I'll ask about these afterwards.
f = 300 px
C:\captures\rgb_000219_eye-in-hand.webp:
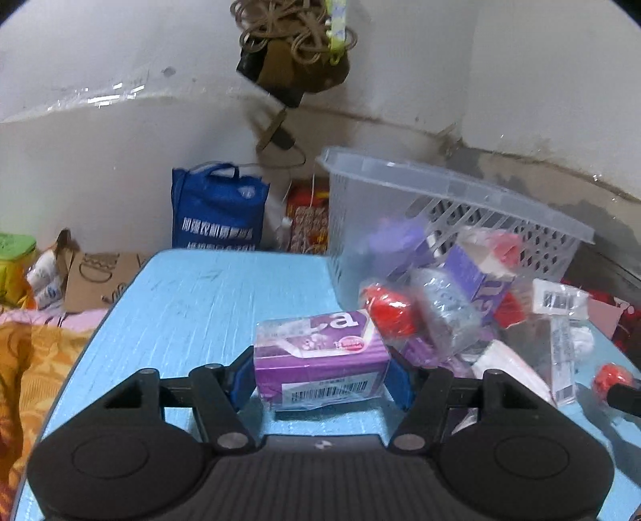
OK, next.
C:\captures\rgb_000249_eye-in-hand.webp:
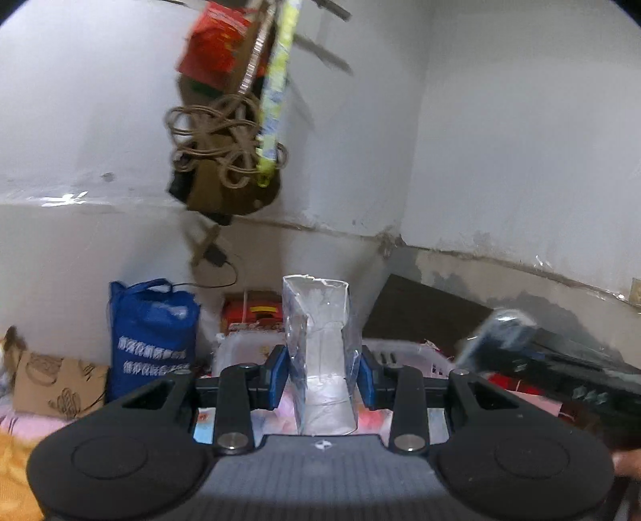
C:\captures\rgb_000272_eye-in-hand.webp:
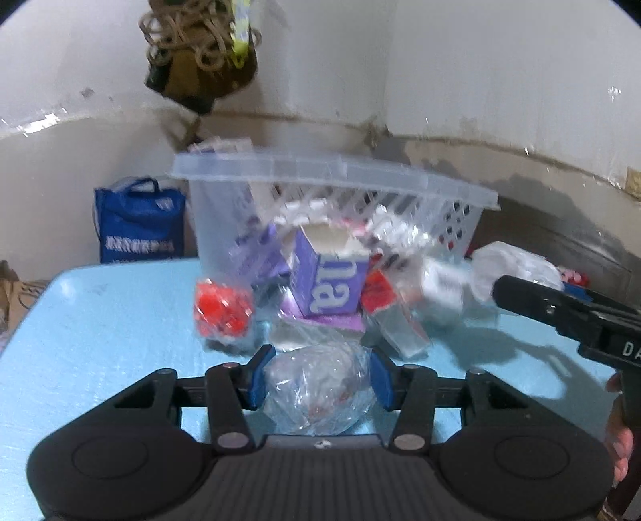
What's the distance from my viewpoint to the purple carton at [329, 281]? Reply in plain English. Estimated at 7.3 inches.
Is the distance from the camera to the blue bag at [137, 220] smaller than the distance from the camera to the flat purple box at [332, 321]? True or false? False.
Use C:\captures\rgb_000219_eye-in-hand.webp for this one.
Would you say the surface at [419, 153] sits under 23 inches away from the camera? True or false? False.
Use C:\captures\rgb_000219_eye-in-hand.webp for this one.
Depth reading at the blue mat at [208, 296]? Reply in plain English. Maybe 9.9 inches.
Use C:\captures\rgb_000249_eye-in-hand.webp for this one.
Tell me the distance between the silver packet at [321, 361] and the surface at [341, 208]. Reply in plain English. About 41.4 inches, straight-line.
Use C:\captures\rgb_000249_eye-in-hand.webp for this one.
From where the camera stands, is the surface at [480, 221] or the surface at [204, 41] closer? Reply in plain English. The surface at [204, 41], I think.
